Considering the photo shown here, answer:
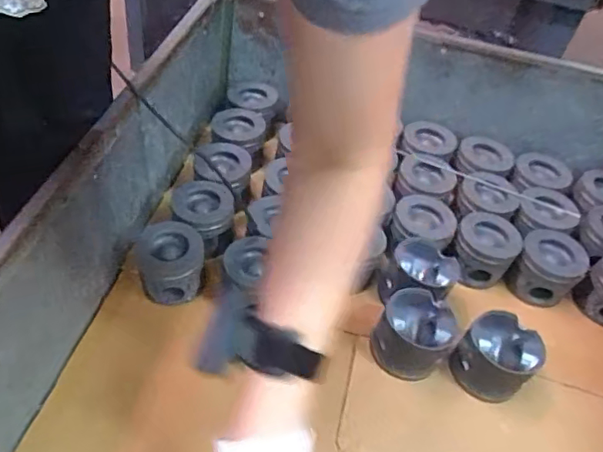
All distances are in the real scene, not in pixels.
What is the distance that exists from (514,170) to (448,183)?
132 mm

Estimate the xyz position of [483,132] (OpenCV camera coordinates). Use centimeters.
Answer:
(30.1, -15.7, 98.4)

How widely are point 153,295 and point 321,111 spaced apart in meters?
0.443

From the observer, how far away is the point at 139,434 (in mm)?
620

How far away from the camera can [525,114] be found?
38.10 inches

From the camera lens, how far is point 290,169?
1.288 ft

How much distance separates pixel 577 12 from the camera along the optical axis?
1167mm

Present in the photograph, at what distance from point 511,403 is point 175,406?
1.373ft

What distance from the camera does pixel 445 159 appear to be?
965 mm

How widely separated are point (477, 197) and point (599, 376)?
0.296 metres

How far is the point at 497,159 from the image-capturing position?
0.959 meters

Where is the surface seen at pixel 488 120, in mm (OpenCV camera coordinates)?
(306, -174, 975)

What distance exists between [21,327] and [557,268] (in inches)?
27.44

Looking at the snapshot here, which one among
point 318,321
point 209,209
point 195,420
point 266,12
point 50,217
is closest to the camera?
point 318,321

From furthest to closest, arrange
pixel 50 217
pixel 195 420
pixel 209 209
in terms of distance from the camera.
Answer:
1. pixel 209 209
2. pixel 195 420
3. pixel 50 217

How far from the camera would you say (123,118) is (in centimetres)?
66.1

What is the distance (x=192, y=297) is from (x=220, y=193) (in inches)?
5.98

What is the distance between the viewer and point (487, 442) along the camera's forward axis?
2.214 ft

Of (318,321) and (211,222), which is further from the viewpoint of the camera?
(211,222)

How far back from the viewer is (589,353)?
81.2cm

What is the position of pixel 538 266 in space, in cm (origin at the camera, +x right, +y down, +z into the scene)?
(32.6, 5.8, 81.4)

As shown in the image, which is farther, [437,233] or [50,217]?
[437,233]
